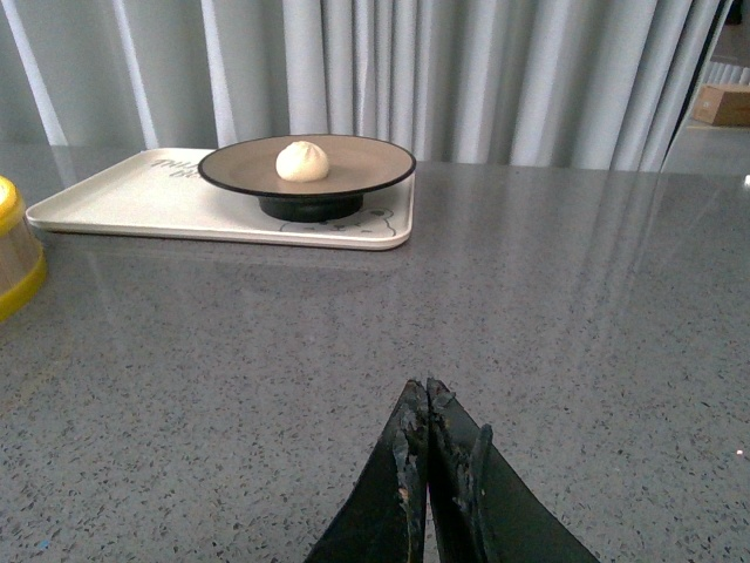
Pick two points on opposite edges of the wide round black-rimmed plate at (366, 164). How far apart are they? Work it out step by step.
Actual size ≈ 19.4 cm
Opposite edges: (204, 178), (404, 178)
Size in pixels = 404 - 204 = 200 px
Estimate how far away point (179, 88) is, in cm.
69.1
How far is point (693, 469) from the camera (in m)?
0.23
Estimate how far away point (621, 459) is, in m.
0.23
